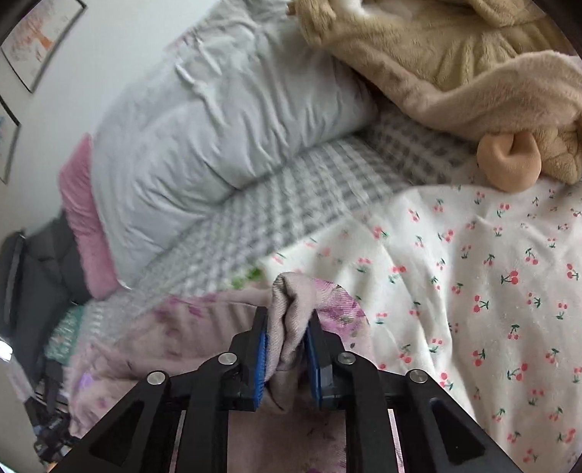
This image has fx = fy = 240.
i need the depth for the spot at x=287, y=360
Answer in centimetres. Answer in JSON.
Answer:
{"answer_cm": 9.4}
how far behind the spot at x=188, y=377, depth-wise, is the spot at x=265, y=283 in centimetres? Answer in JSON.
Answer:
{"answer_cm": 19.1}
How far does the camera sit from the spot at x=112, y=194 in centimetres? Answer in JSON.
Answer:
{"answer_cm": 48.3}
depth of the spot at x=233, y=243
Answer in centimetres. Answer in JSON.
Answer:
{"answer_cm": 38.9}
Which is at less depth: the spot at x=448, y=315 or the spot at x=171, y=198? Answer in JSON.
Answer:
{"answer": "spot at x=448, y=315"}
